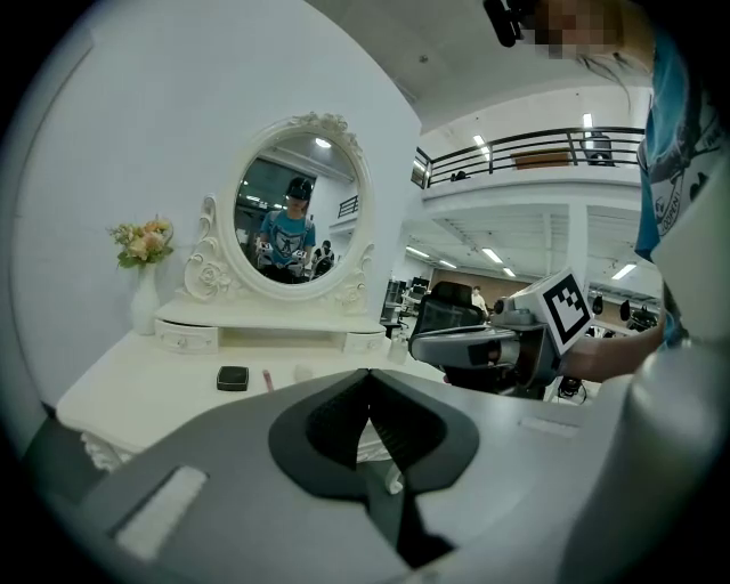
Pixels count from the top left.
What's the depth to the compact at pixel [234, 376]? 0.288 meters
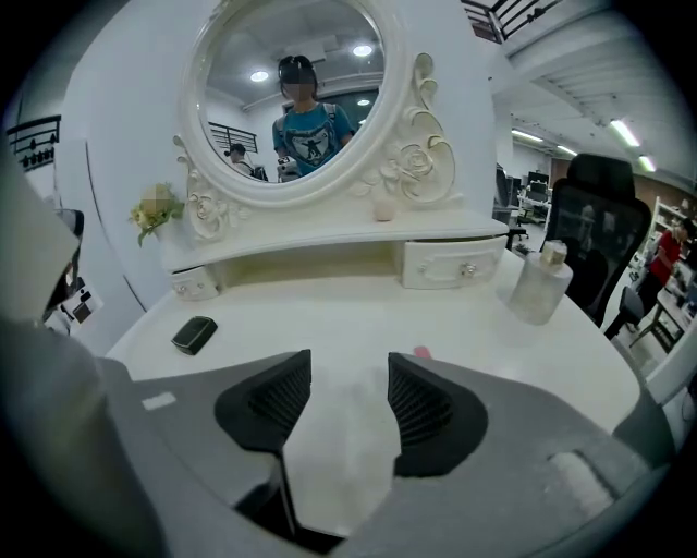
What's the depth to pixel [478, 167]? 0.264 meters
